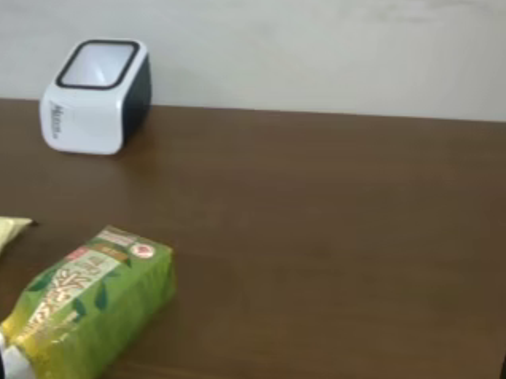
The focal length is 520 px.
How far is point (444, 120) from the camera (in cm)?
61.0
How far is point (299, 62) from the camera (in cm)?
60.5
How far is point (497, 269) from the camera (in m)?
0.376
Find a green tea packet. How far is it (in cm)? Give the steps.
Location: (86, 304)
Endpoints: (26, 290), (107, 364)
Apparent span = √((107 − 26)² + (364 − 290)²) = 110 px
Physical span ≈ 6.2 cm
Depth = focal length × physical span ÷ apparent span = 520 × 6.2 ÷ 110 = 29.3 cm
